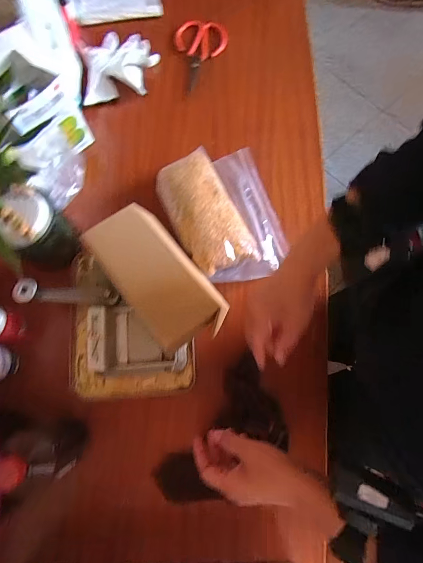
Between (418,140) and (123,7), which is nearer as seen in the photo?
(418,140)

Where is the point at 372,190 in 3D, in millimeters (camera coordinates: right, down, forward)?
(180, -102, 364)

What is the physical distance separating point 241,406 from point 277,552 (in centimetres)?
21.6

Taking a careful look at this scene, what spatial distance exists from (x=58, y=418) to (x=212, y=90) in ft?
2.35

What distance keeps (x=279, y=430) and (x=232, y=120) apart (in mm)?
660

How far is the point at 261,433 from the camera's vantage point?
0.47 m

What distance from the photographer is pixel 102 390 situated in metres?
0.52

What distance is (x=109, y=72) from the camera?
625 mm

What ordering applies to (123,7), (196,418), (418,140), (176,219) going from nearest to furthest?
(418,140)
(176,219)
(196,418)
(123,7)

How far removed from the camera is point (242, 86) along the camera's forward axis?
733 mm

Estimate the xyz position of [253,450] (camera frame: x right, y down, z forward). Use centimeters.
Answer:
(4.6, 18.4, 35.4)

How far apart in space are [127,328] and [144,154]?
17.20 inches

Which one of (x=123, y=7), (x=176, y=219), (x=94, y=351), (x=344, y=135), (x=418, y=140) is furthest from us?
(x=344, y=135)

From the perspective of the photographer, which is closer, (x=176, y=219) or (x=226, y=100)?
(x=176, y=219)

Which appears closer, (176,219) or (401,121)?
(176,219)

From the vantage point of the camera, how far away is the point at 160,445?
1.875ft

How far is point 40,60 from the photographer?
1.596 ft

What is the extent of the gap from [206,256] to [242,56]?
497 millimetres

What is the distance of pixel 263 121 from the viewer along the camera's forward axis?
0.78m

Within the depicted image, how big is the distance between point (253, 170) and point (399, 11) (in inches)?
73.51

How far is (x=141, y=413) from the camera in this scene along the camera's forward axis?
0.60 metres

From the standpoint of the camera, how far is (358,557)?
0.948ft

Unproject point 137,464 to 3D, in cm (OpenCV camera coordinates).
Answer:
(-12.2, 30.3, 53.7)
